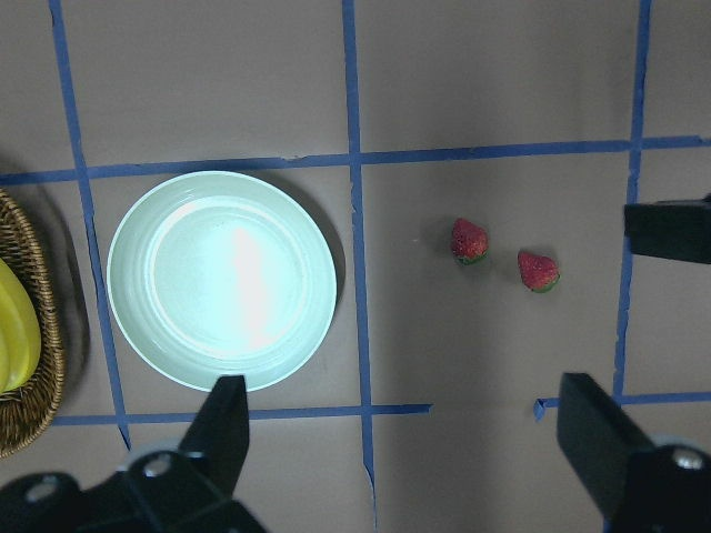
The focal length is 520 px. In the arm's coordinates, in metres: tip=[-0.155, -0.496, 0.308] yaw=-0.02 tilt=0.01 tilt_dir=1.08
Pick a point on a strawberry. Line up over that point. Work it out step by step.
Strawberry: at (470, 241)
Spot straight below the gripper: (383, 240)
Offset right in the picture ≈ 0.071 m
Offset up in the picture ≈ 0.002 m
Picture right, in the arm's axes = (cos(yaw), sin(yaw)) = (cos(-0.02), sin(-0.02)) = (1.000, -0.020)
Picture up, in the arm's axes = (-sin(yaw), cos(yaw)) = (0.020, 1.000)
Move = offset right * picture right + offset up * picture up = 0.071 * (1.000, -0.020) + 0.002 * (0.020, 1.000) = (0.071, 0.001) m
Goal = tip + move = (-0.155, -0.496) + (0.071, 0.001) = (-0.084, -0.495) m
Length of the move = sqrt(0.071^2 + 0.001^2) = 0.071 m
Lined up before the move (within 0.02 m)? 0.071 >= 0.02, so no
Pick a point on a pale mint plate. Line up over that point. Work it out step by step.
Pale mint plate: at (220, 280)
Spot straight below the gripper: (383, 240)
Offset right in the picture ≈ -0.145 m
Offset up in the picture ≈ -0.033 m
Picture right, in the arm's axes = (cos(yaw), sin(yaw)) = (cos(-0.02), sin(-0.02)) = (1.000, -0.020)
Picture up, in the arm's axes = (-sin(yaw), cos(yaw)) = (0.020, 1.000)
Move = offset right * picture right + offset up * picture up = -0.145 * (1.000, -0.020) + (-0.033) * (0.020, 1.000) = (-0.146, -0.030) m
Goal = tip + move = (-0.155, -0.496) + (-0.146, -0.030) = (-0.301, -0.526) m
Length of the move = sqrt((-0.146)^2 + (-0.030)^2) = 0.149 m
Lined up before the move (within 0.02 m)? 0.149 >= 0.02, so no
